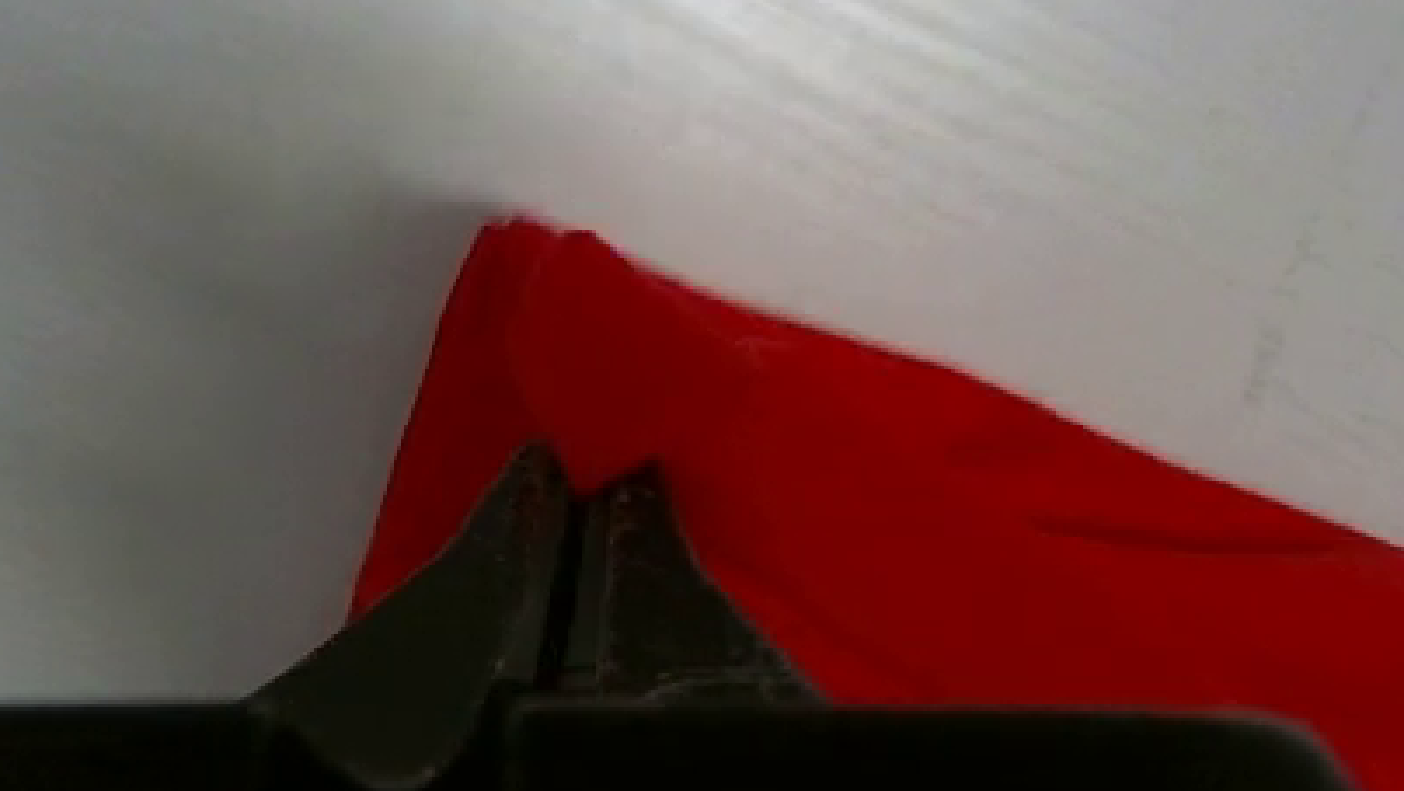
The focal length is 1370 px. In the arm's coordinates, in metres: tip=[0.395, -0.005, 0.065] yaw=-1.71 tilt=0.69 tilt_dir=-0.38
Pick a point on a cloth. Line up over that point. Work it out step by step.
Cloth: at (938, 541)
Spot straight below the gripper: (532, 361)
Offset right in the image ≈ 0.061 m
Offset up in the image ≈ -0.030 m
Image right, in the arm's axes = (cos(yaw), sin(yaw)) = (cos(-1.71), sin(-1.71)) = (-0.139, -0.990)
Image up, in the arm's axes = (-sin(yaw), cos(yaw)) = (0.990, -0.139)
Move = offset right · image right + offset up · image up = 0.061 · (-0.139, -0.990) + (-0.030) · (0.990, -0.139) = (-0.038, -0.056) m
Goal = tip + move = (0.395, -0.005) + (-0.038, -0.056) = (0.357, -0.061) m
Distance to move = √((-0.038)² + (-0.056)²) = 0.068 m
Lined up before moving (within 0.02 m)? 0.068 ≥ 0.02, so no
